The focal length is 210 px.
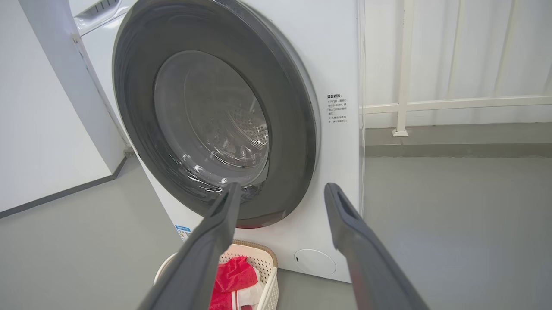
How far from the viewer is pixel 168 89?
45.8cm

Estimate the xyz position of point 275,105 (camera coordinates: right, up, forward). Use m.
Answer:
(0.004, 0.072, 0.318)

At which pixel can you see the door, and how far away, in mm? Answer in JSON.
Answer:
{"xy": [293, 128], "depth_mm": 316}

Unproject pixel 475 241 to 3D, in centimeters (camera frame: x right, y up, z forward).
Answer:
(57.5, -25.2, 56.6)

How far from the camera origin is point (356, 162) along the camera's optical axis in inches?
14.11

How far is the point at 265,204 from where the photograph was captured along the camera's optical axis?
0.427 m

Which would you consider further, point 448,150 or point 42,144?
point 42,144

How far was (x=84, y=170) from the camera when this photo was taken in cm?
140.7

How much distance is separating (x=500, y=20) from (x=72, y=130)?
7.437 feet

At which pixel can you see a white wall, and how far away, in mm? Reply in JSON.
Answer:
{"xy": [43, 128], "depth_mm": 1245}

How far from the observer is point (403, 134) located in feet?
3.437

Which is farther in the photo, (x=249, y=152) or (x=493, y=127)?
(x=493, y=127)

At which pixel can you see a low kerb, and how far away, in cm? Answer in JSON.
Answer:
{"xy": [453, 147], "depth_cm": 93.9}

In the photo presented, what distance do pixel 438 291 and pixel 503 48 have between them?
3.174 feet

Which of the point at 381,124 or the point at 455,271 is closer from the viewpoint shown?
the point at 455,271

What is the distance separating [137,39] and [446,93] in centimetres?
118.6

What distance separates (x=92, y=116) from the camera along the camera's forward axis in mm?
1443

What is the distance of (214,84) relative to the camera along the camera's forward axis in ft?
1.387

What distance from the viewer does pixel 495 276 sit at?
474 mm

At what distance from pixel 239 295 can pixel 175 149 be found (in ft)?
1.271
